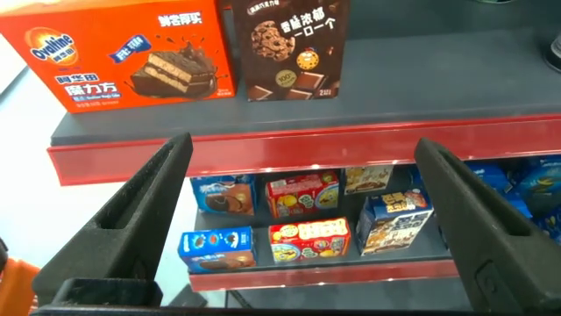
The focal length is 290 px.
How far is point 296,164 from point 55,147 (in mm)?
220

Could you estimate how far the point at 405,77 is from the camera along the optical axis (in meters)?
0.290

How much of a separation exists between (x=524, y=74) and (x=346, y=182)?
1.222 feet

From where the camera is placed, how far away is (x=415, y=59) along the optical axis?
12.19 inches

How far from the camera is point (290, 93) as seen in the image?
26.8 centimetres

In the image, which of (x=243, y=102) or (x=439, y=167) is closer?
(x=439, y=167)

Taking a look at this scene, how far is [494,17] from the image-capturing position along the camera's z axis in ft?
1.193

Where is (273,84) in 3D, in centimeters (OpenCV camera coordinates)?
(-0.6, -6.9, 25.9)

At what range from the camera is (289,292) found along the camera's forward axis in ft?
3.009

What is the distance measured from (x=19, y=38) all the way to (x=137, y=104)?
0.309 ft

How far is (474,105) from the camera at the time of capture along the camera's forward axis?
0.862 feet

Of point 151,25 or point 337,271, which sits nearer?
point 151,25

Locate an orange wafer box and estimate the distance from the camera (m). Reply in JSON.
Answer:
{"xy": [123, 53], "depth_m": 0.243}

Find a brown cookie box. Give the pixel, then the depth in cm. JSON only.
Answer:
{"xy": [289, 44], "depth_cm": 23.0}

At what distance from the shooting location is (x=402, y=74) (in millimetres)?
293

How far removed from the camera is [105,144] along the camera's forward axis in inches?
10.14

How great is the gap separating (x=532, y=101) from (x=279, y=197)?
421 mm

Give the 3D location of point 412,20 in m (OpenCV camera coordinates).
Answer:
(0.163, -0.174, 0.358)
